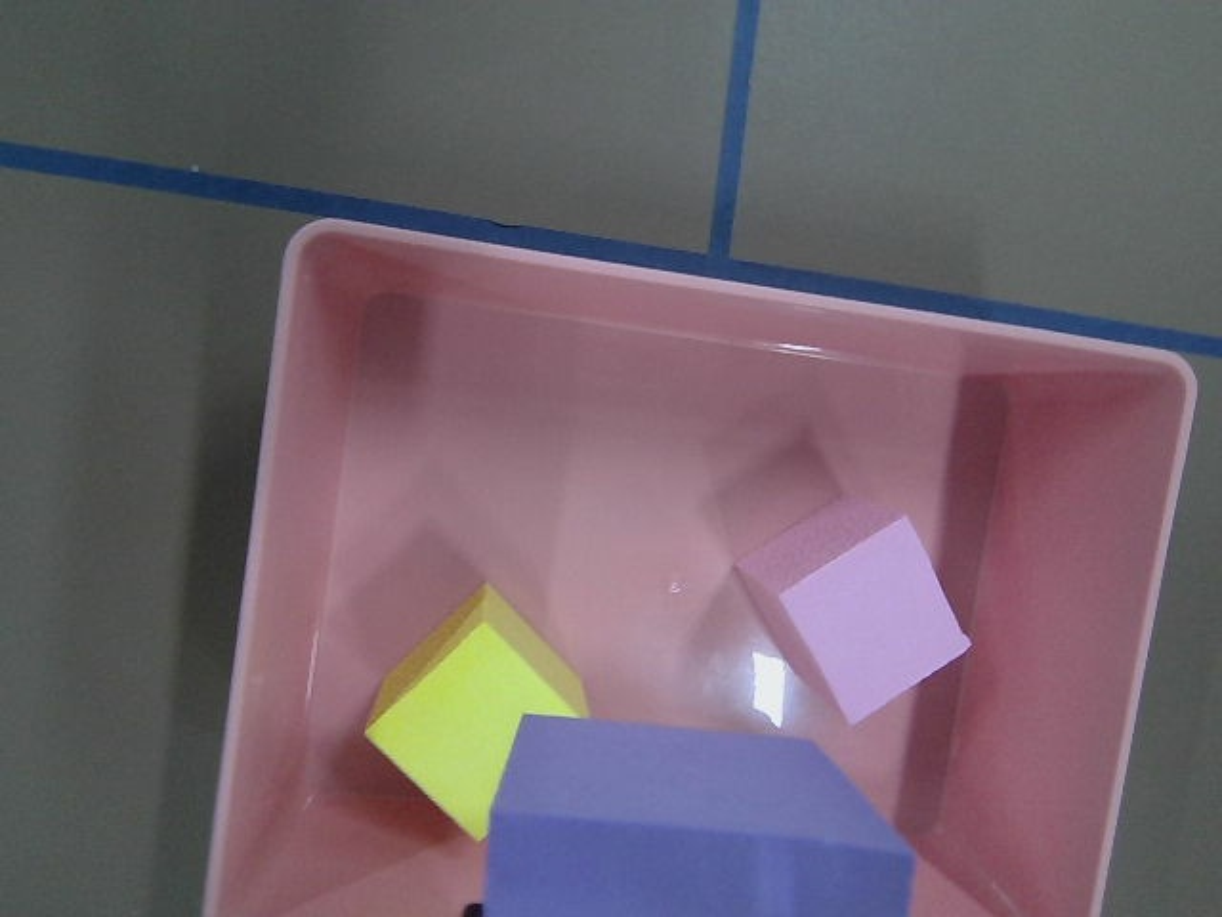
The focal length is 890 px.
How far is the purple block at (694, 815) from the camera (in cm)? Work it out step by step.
Actual size ≈ 5.9 cm
Edge pixels: (491, 815), (879, 815)
Apparent size = 879 - 491 = 388 px
Distance from the camera = focal length × actual size / apparent size = 890 × 5.9 / 388 = 13.5 cm
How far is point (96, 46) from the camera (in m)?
0.360
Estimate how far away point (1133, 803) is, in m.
0.452
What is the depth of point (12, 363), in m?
0.366
